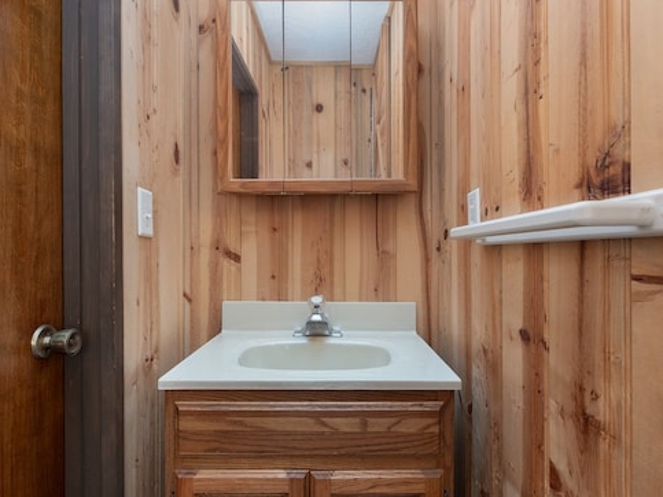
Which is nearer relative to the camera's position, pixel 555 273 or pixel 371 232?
pixel 555 273

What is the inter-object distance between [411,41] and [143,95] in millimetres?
814

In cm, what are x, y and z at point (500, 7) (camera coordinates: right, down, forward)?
(37, -52, 85)

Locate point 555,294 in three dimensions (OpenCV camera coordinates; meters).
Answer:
(0.38, 0.08, 0.63)

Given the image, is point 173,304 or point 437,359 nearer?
point 437,359

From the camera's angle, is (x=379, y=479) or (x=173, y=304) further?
(x=173, y=304)

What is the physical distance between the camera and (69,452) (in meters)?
0.81

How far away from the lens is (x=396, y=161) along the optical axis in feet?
4.04

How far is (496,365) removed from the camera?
852 millimetres

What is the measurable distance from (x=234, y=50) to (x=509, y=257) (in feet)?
3.44

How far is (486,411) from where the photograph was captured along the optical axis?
0.90 m

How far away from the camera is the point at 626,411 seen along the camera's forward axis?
47 cm

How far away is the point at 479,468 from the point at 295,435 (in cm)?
50

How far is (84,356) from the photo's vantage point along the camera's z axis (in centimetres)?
83

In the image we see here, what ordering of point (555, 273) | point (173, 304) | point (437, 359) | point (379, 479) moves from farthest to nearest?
point (173, 304), point (437, 359), point (379, 479), point (555, 273)

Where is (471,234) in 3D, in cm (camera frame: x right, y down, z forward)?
(27, -3, 74)

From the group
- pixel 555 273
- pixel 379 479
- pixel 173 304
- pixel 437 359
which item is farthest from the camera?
pixel 173 304

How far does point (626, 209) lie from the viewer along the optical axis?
406 mm

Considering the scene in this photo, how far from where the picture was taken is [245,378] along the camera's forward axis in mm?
802

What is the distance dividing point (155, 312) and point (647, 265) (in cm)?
106

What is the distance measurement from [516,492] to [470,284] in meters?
0.48

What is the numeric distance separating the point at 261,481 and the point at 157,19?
3.92 feet

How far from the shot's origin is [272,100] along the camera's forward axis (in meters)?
1.27
